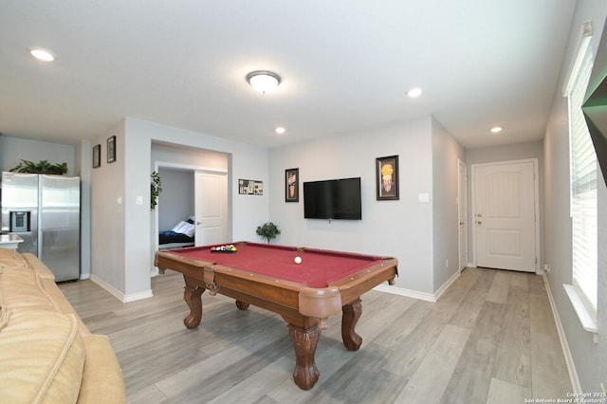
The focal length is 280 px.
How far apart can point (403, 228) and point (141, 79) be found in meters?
3.42

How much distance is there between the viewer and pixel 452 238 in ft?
14.5

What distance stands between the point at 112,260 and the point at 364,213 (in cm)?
367

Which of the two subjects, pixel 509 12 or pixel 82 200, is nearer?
pixel 509 12

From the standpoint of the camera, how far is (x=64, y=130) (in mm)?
4117

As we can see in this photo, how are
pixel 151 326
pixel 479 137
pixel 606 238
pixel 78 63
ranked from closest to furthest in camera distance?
pixel 606 238
pixel 78 63
pixel 151 326
pixel 479 137

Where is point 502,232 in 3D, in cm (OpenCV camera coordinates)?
(370, 57, 515)

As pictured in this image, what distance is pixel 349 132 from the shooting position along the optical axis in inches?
170

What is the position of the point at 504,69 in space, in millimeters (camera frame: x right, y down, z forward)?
(1737, -1146, 2398)

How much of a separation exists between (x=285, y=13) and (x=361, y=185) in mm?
2801

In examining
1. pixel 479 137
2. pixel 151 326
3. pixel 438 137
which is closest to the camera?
pixel 151 326

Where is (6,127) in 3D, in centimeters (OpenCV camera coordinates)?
(-425, -106, 396)

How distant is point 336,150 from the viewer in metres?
4.48

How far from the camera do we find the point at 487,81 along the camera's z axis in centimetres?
260

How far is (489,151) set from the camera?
5.29 m

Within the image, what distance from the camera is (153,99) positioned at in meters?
2.97

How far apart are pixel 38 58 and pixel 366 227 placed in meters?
3.87

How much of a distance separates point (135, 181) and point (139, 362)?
2.32m

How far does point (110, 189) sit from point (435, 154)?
4.55 meters

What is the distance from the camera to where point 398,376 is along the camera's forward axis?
1933mm

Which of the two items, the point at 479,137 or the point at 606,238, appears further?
the point at 479,137

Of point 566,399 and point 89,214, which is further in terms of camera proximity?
point 89,214

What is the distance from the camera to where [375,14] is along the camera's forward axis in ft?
5.59
